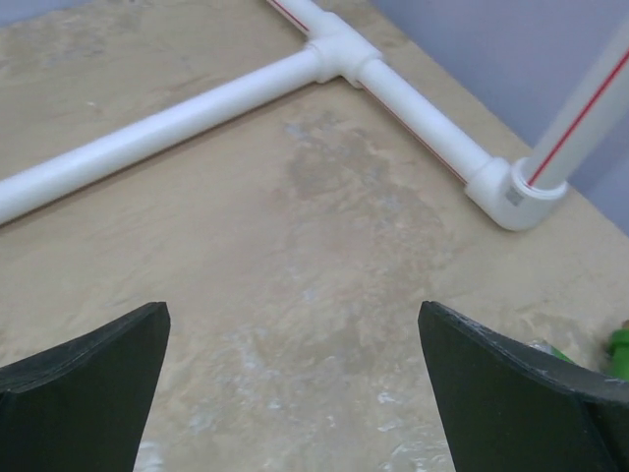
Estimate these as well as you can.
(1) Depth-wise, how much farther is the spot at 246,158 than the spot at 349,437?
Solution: The spot at 246,158 is farther by 0.095 metres.
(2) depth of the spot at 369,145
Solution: The depth is 0.336 metres.
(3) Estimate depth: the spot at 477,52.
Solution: 0.373 metres or so.
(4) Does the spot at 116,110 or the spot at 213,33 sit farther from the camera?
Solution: The farther one is the spot at 213,33.
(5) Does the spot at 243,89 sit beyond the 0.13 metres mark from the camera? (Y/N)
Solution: Y
